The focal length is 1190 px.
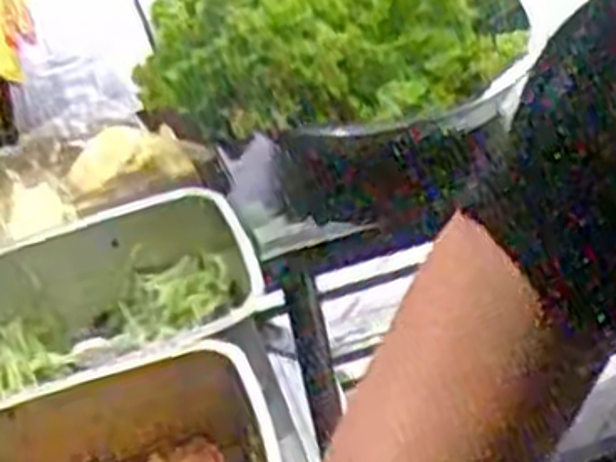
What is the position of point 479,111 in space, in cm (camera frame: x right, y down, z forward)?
(11.3, -7.9, 78.2)

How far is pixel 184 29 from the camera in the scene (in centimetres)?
80.3

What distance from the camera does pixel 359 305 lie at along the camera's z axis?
836 mm

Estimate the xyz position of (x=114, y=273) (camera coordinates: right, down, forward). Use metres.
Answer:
(-0.117, 0.026, 0.731)

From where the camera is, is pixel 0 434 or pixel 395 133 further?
pixel 395 133

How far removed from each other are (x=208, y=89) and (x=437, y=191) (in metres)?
0.168

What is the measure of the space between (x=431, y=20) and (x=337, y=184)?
125 mm

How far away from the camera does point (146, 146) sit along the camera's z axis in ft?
2.574

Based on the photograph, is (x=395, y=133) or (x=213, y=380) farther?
(x=395, y=133)

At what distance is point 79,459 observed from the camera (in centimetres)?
63.0

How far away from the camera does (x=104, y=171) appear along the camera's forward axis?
2.491 feet

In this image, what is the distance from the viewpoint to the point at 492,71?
2.560 ft

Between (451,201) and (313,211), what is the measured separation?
0.096m

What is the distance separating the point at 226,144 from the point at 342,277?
12.1 cm

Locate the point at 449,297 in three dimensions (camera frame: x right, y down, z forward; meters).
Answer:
(0.044, 0.021, 0.369)

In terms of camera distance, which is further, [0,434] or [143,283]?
[143,283]

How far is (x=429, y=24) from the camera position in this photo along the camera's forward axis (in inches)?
30.93

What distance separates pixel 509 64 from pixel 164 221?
252mm

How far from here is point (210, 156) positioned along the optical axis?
0.767 m

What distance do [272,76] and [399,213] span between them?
0.420 feet

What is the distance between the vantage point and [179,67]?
0.784 meters
